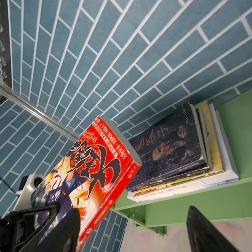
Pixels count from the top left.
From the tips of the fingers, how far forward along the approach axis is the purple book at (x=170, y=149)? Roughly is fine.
about 20 centimetres
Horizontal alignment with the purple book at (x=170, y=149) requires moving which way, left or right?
right
